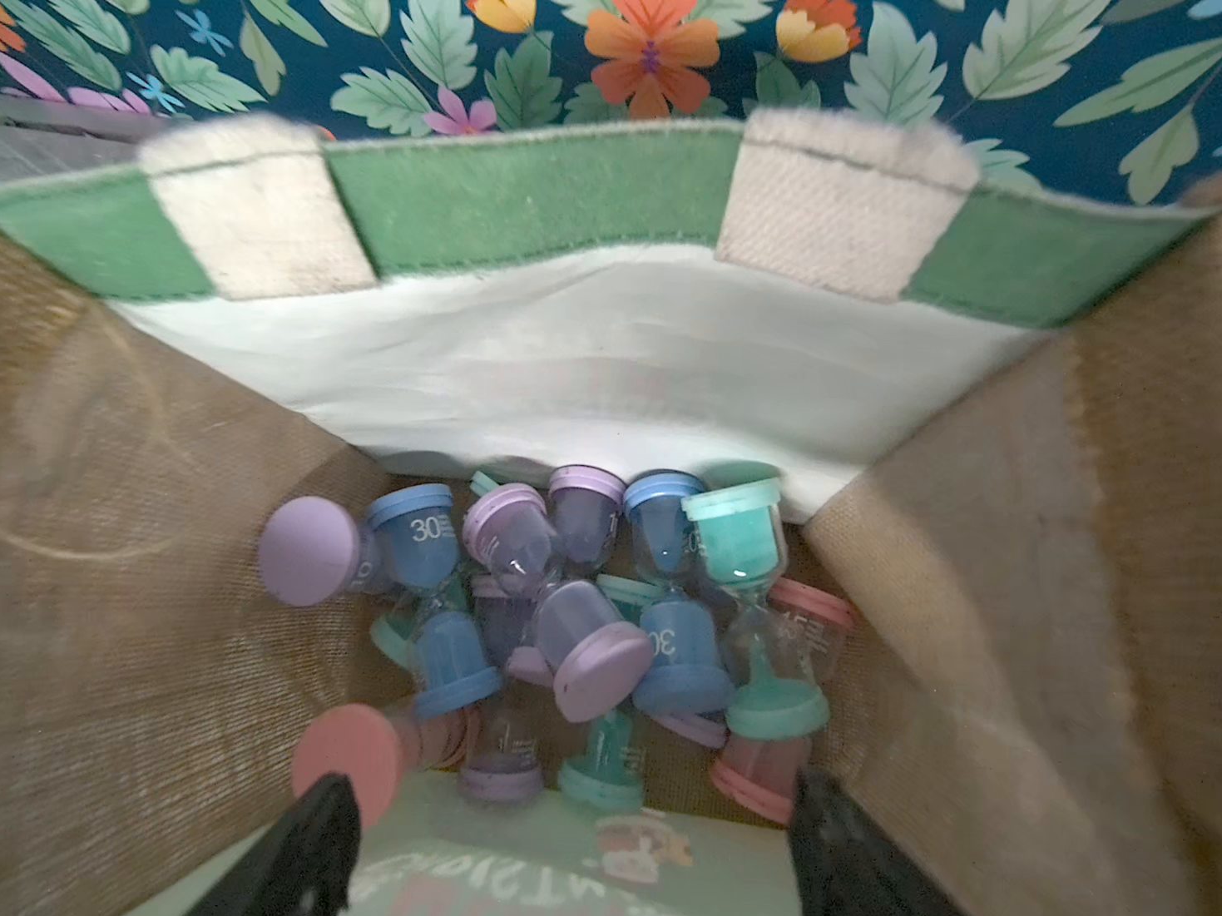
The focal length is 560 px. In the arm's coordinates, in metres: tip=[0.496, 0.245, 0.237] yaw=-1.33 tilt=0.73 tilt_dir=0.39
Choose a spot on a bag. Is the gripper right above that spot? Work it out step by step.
Bag: pixel (234, 324)
Going straight down, the gripper lands at: (604, 715)
Gap right in the picture: about -0.084 m
Gap up in the picture: about 0.097 m
Picture right, in the arm's axes = (cos(yaw), sin(yaw)) = (cos(-1.33), sin(-1.33)) = (0.238, -0.971)
Picture up, in the arm's axes = (-sin(yaw), cos(yaw)) = (0.971, 0.238)
Move = gap right * picture right + gap up * picture up = -0.084 * (0.238, -0.971) + 0.097 * (0.971, 0.238) = (0.074, 0.105) m
Goal = tip + move = (0.496, 0.245) + (0.074, 0.105) = (0.570, 0.350) m
Length of the move = sqrt(0.074^2 + 0.105^2) = 0.128 m
Lined up (within 0.02 m)? 0.128 >= 0.02, so no
